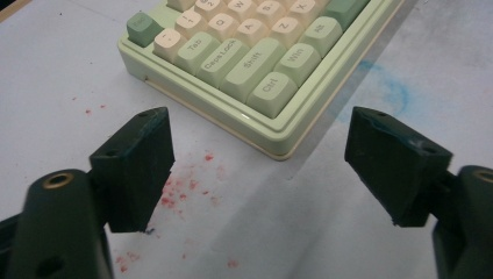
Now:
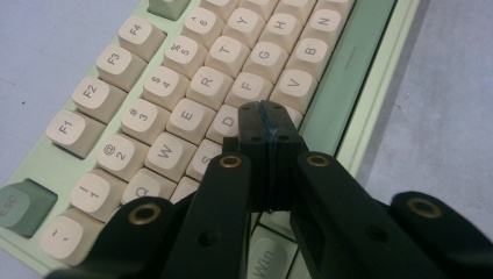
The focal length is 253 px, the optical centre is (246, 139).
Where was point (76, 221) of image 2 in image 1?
[177, 31]
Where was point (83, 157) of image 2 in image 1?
[184, 11]
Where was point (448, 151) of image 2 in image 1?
[454, 34]
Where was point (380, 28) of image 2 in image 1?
out of view
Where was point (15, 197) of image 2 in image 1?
[144, 18]
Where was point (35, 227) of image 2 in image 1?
[149, 41]
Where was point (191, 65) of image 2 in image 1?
out of view
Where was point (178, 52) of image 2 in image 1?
out of view
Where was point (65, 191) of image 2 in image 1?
[170, 27]
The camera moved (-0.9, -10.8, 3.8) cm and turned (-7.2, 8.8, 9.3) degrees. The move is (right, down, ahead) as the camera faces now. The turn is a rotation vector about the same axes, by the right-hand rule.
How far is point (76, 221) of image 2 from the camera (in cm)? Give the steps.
Match in image 1: (177, 31)
Lens distortion: small
With the camera's turn undone = (177, 31) rotated by (7.2, -8.8, -9.3) degrees = (105, 1)
Disparity in y = 1 - 221 = -220 px
Pixels from centre = 1 - 139 = -138 px
Depth = (focal length · move down - pixels from centre · move ahead) / disparity = (253 · (-10.8) - (-138) · 3.8) / (-220) = (-2732.4 - (-524.4)) / (-220) = -2208 / (-220) = 10.0 cm
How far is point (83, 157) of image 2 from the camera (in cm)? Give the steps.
Match in image 1: (184, 11)
Lens distortion: small
With the camera's turn undone = (184, 11) rotated by (7.2, -8.8, -9.3) degrees = (108, -24)
Disparity in y = -24 - 157 = -181 px
Pixels from centre = -24 - 139 = -163 px
Depth = (focal length · move down - pixels from centre · move ahead) / disparity = (253 · (-10.8) - (-163) · 3.8) / (-181) = (-2732.4 - (-619.4)) / (-181) = -2113 / (-181) = 11.7 cm
